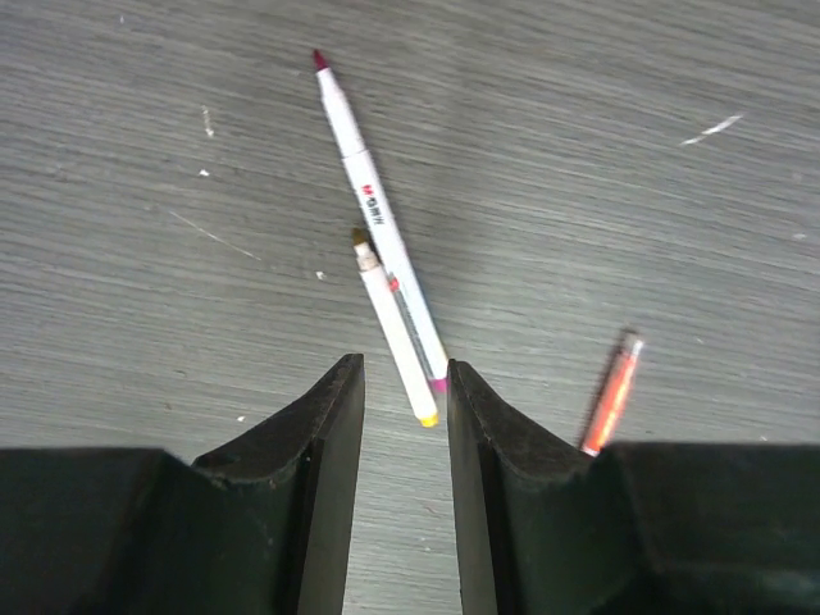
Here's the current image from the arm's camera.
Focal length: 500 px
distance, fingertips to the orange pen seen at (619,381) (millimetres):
113
